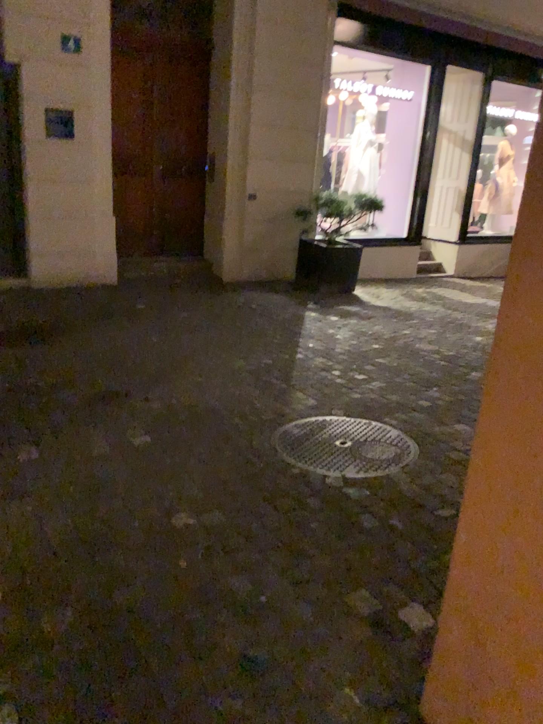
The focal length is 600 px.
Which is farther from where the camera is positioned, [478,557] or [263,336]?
[263,336]

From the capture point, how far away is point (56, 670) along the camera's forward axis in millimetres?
1506

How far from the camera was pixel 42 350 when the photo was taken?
437 cm

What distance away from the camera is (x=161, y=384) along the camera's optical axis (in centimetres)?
367

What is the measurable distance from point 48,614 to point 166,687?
1.51 ft

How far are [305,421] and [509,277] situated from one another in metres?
2.14

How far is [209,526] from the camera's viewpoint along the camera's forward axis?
2174 millimetres

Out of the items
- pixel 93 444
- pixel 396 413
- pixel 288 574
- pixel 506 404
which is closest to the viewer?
pixel 506 404

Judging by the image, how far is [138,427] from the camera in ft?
9.94

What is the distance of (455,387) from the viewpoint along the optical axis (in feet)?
12.5

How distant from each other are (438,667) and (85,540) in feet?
4.06

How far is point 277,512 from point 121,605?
2.38ft

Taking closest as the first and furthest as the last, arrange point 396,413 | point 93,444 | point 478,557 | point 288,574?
point 478,557 → point 288,574 → point 93,444 → point 396,413

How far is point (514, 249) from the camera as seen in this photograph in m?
1.07

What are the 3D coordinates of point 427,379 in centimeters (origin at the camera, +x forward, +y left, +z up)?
(397, -104, -17)

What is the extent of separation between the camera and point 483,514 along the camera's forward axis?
1.20 m

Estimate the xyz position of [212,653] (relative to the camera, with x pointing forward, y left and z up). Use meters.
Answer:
(1.58, 0.15, -0.79)

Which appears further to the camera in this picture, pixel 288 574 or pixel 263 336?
pixel 263 336

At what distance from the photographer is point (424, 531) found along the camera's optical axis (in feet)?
7.13

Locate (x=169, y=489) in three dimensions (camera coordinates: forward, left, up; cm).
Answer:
(242, 41, -55)

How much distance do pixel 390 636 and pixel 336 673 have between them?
218 millimetres

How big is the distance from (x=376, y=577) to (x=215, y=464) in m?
0.97

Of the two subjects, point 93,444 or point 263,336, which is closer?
point 93,444
